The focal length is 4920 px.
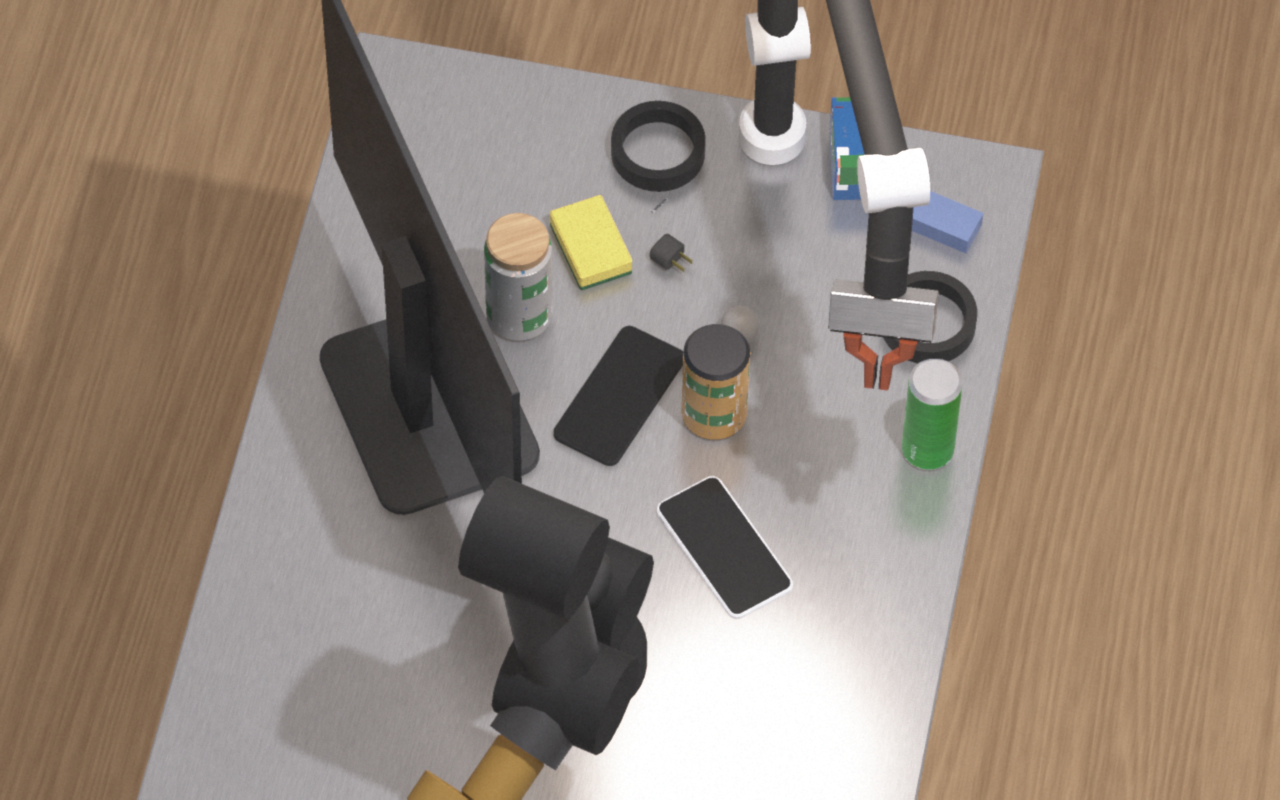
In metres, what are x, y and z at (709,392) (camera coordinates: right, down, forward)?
(0.069, -0.007, 4.857)

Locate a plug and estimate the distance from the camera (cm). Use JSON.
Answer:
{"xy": [668, 252], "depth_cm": 502.8}

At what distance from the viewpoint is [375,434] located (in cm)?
492.8

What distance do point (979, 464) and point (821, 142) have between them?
0.42 meters

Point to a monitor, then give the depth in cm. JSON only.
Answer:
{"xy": [434, 333], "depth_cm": 476.1}

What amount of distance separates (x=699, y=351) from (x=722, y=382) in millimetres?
39

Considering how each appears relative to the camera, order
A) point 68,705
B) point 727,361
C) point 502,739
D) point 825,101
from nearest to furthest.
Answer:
point 502,739 < point 727,361 < point 68,705 < point 825,101

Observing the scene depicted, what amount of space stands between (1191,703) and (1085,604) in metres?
0.18

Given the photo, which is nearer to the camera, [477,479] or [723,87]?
[477,479]

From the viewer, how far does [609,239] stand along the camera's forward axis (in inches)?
198.11

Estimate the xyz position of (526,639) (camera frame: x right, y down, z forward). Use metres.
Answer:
(-0.103, 0.217, 4.462)

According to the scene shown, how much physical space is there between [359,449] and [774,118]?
0.56 meters

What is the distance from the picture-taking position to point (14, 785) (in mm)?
5772

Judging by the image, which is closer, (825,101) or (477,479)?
(477,479)

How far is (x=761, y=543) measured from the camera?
4.87 meters

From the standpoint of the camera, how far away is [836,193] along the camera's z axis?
16.664ft

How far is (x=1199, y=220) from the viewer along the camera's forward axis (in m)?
6.20

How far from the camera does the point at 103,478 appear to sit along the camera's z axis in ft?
19.65

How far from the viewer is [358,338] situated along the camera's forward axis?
16.359 ft
